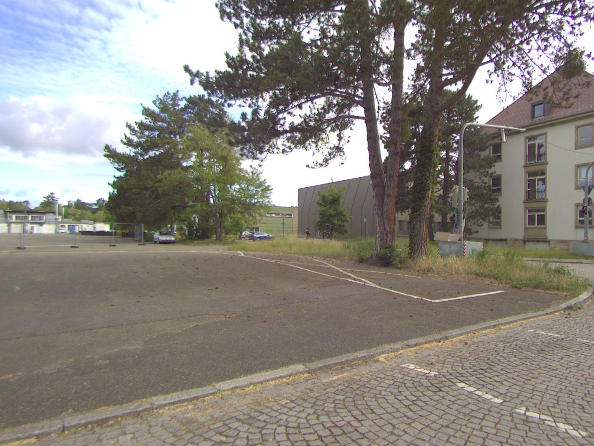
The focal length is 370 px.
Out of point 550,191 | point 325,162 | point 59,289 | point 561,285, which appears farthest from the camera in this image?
point 550,191

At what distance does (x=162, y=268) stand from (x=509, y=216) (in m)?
37.4

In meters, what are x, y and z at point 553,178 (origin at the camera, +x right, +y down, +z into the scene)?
(24.52, -4.13, 33.85)

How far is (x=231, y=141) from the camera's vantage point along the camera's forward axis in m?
12.0

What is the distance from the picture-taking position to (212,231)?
4372 centimetres

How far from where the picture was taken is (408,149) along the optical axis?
126 feet

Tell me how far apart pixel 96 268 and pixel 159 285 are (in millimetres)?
3395

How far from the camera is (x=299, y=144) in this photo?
12369mm

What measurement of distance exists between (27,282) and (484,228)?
41547 millimetres

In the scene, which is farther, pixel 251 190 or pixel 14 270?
pixel 251 190

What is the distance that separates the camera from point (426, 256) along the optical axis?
14.0 m

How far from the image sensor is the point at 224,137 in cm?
1198

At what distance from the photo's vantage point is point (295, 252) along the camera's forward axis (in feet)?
60.6

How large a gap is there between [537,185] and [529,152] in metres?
3.61

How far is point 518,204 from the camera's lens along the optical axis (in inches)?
1445

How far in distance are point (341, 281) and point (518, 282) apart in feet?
15.3

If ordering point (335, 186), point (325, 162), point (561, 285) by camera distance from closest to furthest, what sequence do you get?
point (561, 285), point (325, 162), point (335, 186)

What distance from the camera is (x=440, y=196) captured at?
1580 inches

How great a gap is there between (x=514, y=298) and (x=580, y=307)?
1175 mm

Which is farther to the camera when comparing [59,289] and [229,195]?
[229,195]

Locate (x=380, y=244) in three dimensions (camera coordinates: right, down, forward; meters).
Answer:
(3.43, 0.85, 14.77)

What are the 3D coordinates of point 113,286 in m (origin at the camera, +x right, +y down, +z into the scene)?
(-3.99, 1.34, 8.18)

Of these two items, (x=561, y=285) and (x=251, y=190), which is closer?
(x=561, y=285)
